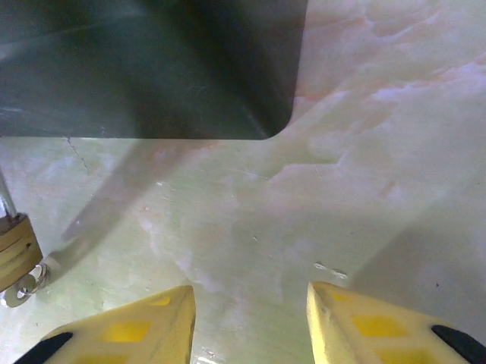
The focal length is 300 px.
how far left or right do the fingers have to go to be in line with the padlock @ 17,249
left by 0.101 m
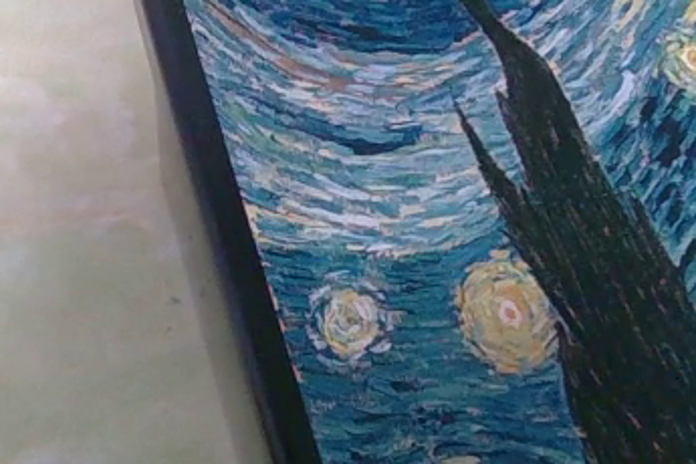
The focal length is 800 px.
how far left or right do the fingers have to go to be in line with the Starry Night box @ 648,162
right by 0.043 m
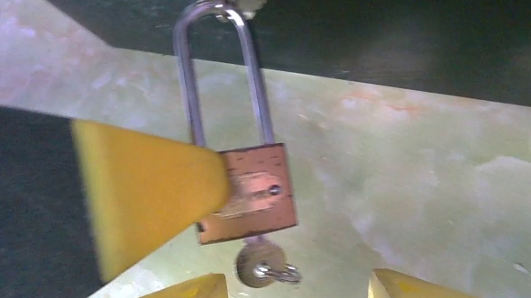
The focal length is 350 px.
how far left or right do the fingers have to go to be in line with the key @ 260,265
left by 0.011 m
